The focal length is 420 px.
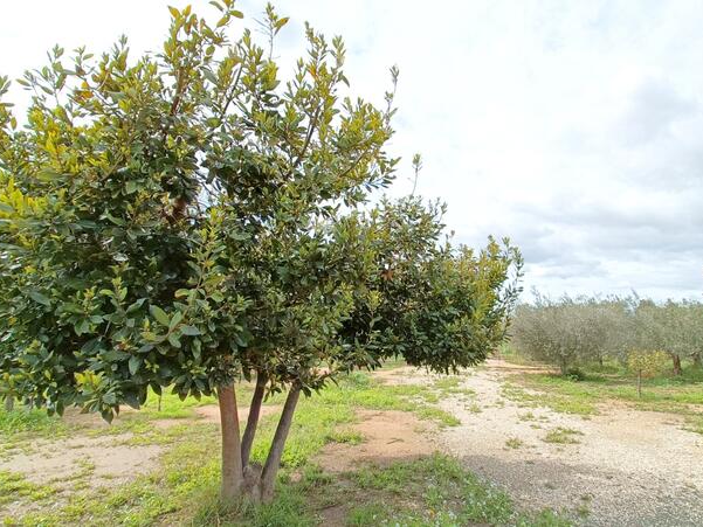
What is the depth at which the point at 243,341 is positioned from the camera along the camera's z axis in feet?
8.34

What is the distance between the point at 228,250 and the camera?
110 inches

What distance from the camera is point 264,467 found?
4.80 metres

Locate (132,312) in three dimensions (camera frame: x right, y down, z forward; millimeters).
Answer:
(-1189, 269, 2379)

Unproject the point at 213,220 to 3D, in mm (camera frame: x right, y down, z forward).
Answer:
(-782, -247, 2458)

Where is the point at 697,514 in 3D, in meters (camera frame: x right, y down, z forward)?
(3.83, 2.78, 4.46)

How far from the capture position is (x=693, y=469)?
5.89 meters

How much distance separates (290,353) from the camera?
3021mm

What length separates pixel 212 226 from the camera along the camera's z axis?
2538mm

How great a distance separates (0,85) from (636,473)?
26.4ft

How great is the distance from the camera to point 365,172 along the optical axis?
11.5 feet

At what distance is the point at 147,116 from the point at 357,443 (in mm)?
6407

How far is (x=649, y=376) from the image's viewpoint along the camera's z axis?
1587 centimetres

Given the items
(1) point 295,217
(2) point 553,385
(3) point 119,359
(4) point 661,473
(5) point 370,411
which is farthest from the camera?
(2) point 553,385

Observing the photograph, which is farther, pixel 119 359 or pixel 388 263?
pixel 388 263

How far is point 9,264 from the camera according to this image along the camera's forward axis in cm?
234

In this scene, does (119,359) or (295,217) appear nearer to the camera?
(119,359)

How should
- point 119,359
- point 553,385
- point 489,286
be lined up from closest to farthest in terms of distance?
point 119,359
point 489,286
point 553,385

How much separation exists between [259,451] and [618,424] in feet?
24.6

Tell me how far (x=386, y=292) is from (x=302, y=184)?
182 centimetres

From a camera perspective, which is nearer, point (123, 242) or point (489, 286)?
point (123, 242)

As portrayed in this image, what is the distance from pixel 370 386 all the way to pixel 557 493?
31.2 feet

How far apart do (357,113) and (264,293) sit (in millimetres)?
1489
